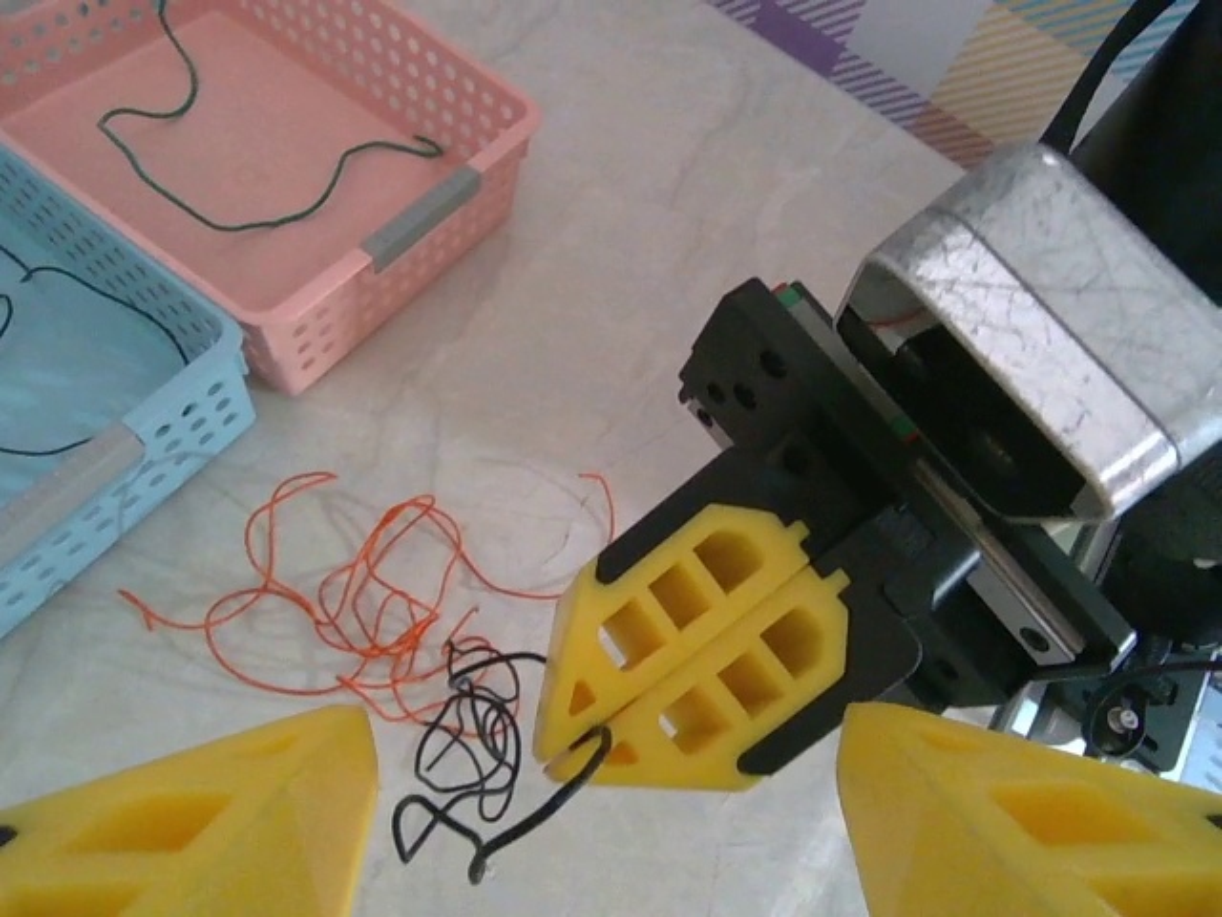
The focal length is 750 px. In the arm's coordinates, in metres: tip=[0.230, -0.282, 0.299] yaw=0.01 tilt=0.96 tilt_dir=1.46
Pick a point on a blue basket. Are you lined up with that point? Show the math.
Blue basket: at (90, 371)
Where the gripper would land if it went straight down: (560, 781)
Offset right in the image ≈ -0.227 m
Offset up in the image ≈ 0.216 m
Image right, in the arm's axes = (cos(yaw), sin(yaw)) = (cos(0.01), sin(0.01)) = (1.000, 0.010)
Image up, in the arm's axes = (-sin(yaw), cos(yaw)) = (-0.010, 1.000)
Move = offset right × image right + offset up × image up = -0.227 × (1.000, 0.010) + 0.216 × (-0.010, 1.000) = (-0.229, 0.214) m
Goal = tip + move = (0.230, -0.282) + (-0.229, 0.214) = (0.001, -0.068) m
Distance to move = √((-0.229)² + 0.214²) = 0.313 m
Lined up (within 0.02 m)? 0.313 ≥ 0.02, so no
